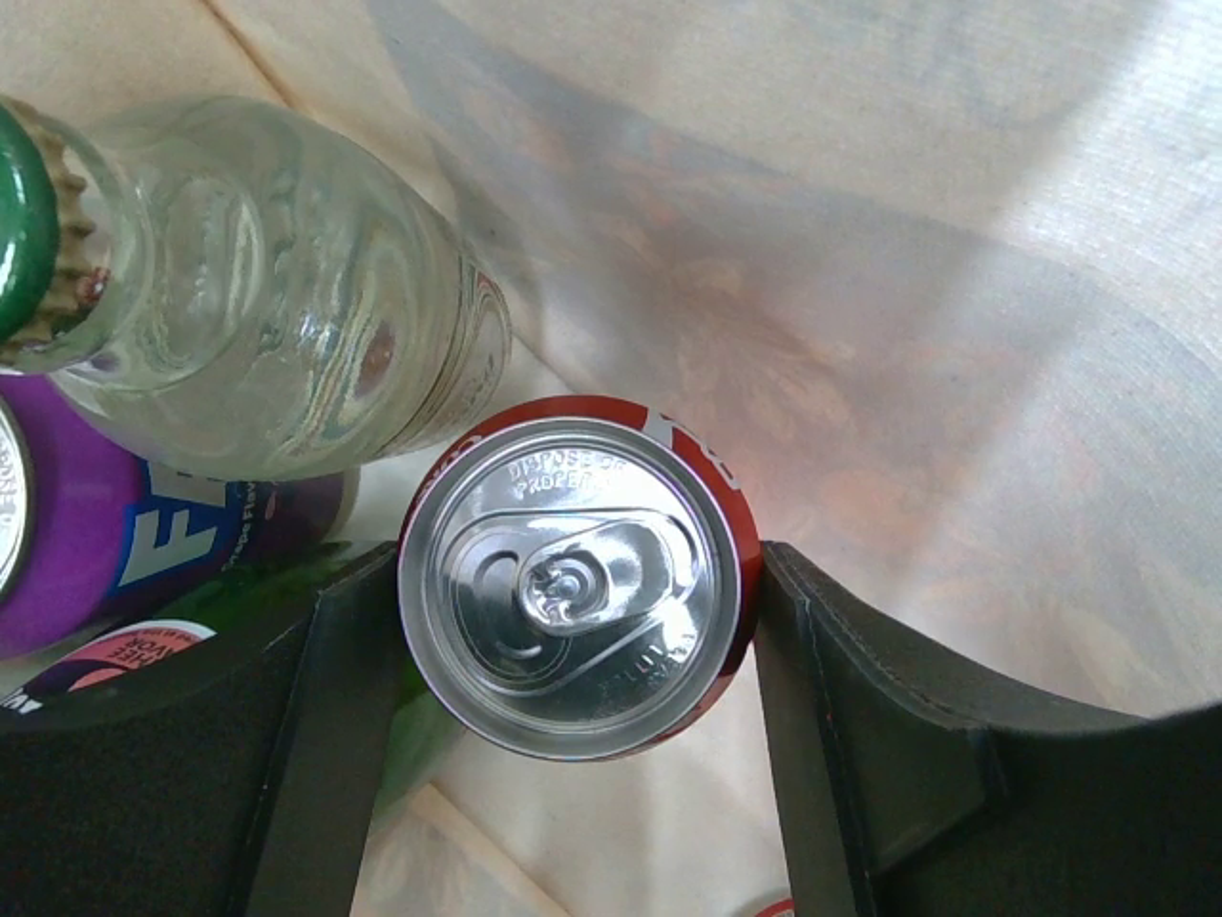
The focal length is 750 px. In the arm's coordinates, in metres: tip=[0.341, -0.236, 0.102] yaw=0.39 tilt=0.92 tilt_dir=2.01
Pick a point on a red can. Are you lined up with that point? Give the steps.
Red can: pixel (579, 549)
Spot straight below the gripper: (581, 561)
Error right in the picture: about 0.003 m
Error up in the picture: about 0.004 m
Picture right, in the arm's axes = (cos(yaw), sin(yaw)) = (cos(0.39), sin(0.39)) = (0.925, 0.380)
Picture up, in the arm's axes = (-sin(yaw), cos(yaw)) = (-0.380, 0.925)
Move = error right * picture right + error up * picture up = 0.003 * (0.925, 0.380) + 0.004 * (-0.380, 0.925) = (0.001, 0.005) m
Target = tip + move = (0.341, -0.236) + (0.001, 0.005) = (0.342, -0.231) m
Length of the move = sqrt(0.001^2 + 0.005^2) = 0.005 m
Lined up (within 0.02 m)? 0.005 < 0.02, so yes
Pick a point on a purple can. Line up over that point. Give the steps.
Purple can: pixel (107, 533)
Spot straight below the gripper: (581, 561)
Error right in the picture: about -0.083 m
Error up in the picture: about 0.007 m
Picture right, in the arm's axes = (cos(yaw), sin(yaw)) = (cos(0.39), sin(0.39)) = (0.925, 0.380)
Picture up, in the arm's axes = (-sin(yaw), cos(yaw)) = (-0.380, 0.925)
Move = error right * picture right + error up * picture up = -0.083 * (0.925, 0.380) + 0.007 * (-0.380, 0.925) = (-0.079, -0.025) m
Target = tip + move = (0.341, -0.236) + (-0.079, -0.025) = (0.262, -0.261) m
Length of the move = sqrt((-0.079)^2 + (-0.025)^2) = 0.083 m
Already lined up (within 0.02 m)? 0.083 >= 0.02, so no
